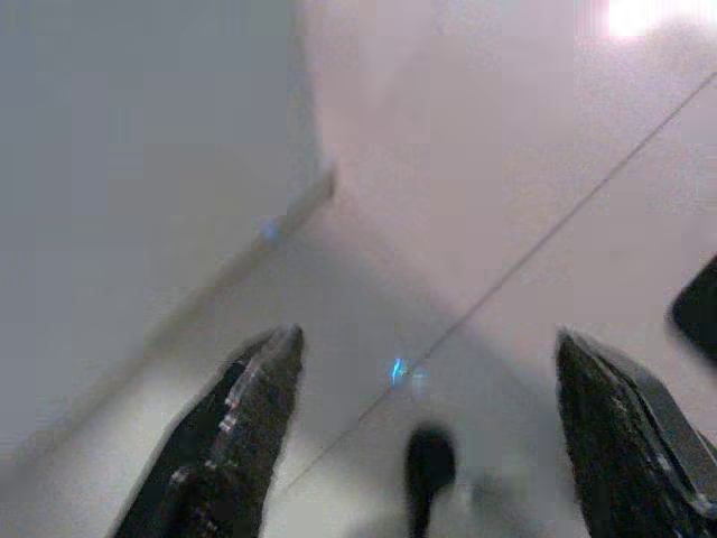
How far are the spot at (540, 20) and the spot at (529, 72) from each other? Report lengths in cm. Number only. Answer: 10.5
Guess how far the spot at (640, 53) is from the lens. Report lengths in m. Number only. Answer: 0.780
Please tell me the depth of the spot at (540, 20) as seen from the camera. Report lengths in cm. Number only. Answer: 80.7
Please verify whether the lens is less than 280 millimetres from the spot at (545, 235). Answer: nope
